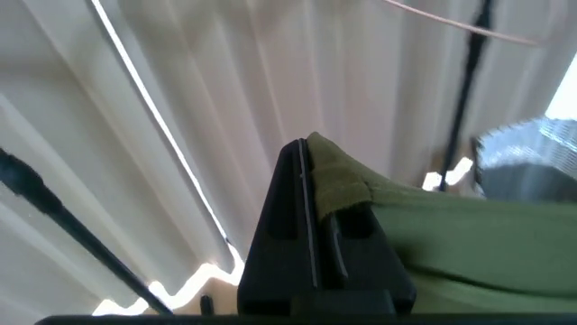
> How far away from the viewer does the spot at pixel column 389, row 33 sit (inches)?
approximately 27.9 inches
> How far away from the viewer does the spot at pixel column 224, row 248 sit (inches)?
approximately 41.6 inches
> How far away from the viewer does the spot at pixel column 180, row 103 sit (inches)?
approximately 27.7 inches
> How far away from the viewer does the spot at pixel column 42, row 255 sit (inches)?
approximately 34.5 inches
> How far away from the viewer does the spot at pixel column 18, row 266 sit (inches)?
approximately 34.6 inches
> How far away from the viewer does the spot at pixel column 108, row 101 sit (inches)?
approximately 25.8 inches
